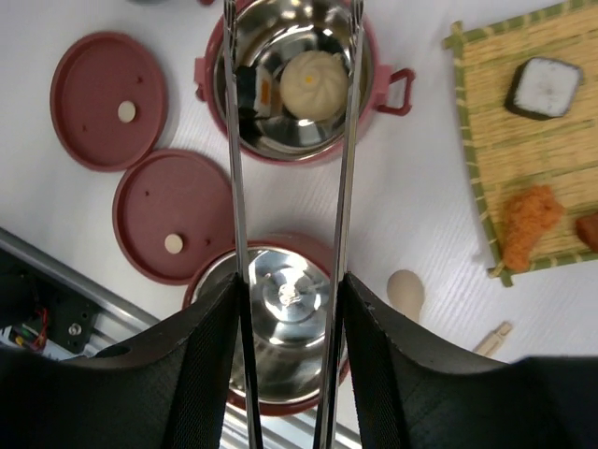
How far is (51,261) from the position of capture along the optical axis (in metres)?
0.443

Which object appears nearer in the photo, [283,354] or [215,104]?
[215,104]

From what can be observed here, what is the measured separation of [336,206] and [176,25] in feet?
0.810

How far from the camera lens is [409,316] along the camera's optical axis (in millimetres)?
355

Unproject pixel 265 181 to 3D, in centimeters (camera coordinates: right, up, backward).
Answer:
(-3.4, 4.6, -37.2)

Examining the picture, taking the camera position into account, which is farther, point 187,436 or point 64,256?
point 64,256

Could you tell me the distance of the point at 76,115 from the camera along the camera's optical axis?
15.95 inches

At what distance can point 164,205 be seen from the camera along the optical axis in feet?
1.300

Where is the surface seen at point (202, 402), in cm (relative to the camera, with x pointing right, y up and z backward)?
(-2.3, -4.2, -8.7)

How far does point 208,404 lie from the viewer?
93 millimetres

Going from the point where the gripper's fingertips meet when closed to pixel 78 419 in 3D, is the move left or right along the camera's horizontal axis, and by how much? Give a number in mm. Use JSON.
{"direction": "left", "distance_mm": 23}

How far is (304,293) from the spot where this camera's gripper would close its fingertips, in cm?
22.7

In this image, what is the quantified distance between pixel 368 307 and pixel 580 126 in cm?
30.9

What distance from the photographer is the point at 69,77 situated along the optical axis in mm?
402

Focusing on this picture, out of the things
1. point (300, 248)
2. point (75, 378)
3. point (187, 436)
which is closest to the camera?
point (75, 378)

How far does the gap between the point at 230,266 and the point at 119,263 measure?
0.191m

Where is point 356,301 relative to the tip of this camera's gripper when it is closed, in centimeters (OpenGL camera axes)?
(2.3, -0.4, 2.8)

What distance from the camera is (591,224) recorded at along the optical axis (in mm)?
293

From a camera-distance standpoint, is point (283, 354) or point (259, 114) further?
point (283, 354)

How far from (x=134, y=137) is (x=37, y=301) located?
236mm

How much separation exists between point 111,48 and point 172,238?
0.694 feet

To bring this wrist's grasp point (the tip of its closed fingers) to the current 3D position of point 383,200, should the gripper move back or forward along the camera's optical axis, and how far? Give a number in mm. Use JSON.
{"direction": "forward", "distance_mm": 200}

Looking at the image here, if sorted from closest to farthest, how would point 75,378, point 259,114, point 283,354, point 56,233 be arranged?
point 75,378 → point 259,114 → point 283,354 → point 56,233

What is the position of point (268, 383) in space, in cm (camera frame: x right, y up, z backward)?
(-2.7, -14.1, -32.9)

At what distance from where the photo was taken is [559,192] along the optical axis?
0.312m

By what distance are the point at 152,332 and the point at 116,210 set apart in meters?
0.356

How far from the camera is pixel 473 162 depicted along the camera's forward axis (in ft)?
1.050
